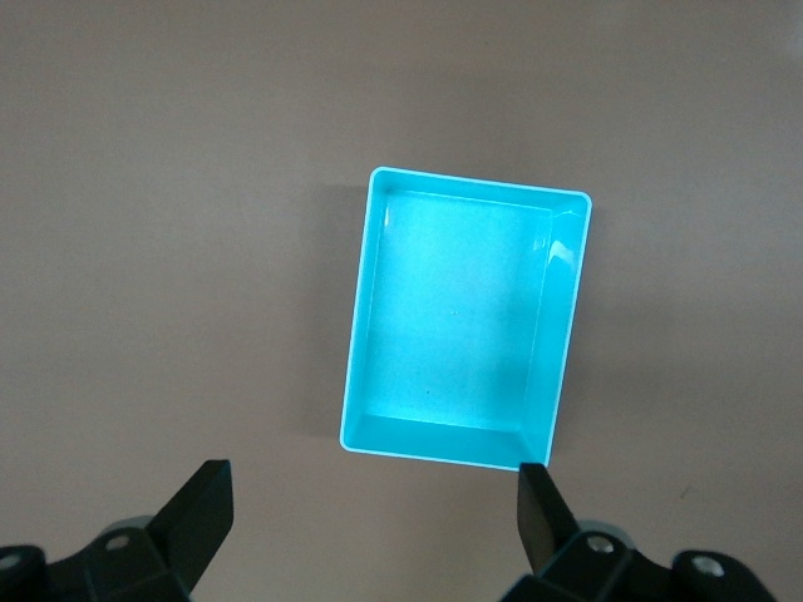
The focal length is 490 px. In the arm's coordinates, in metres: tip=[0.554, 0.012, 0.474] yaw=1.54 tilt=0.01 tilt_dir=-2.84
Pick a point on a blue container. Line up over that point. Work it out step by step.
Blue container: at (356, 326)
Going straight down, the gripper lands at: (399, 325)
Error right in the picture ≈ -0.046 m
Error up in the picture ≈ 0.011 m
Picture right, in the arm's axes = (cos(yaw), sin(yaw)) = (cos(1.54), sin(1.54)) = (0.031, 1.000)
Picture up, in the arm's axes = (-sin(yaw), cos(yaw)) = (-1.000, 0.031)
Move = error right × picture right + error up × picture up = -0.046 × (0.031, 1.000) + 0.011 × (-1.000, 0.031) = (-0.012, -0.046) m
New position = tip + move = (0.554, 0.012) + (-0.012, -0.046) = (0.542, -0.034) m
Length of the move = √((-0.012)² + (-0.046)²) = 0.048 m
Lined up already (within 0.02 m)? 0.048 ≥ 0.02, so no
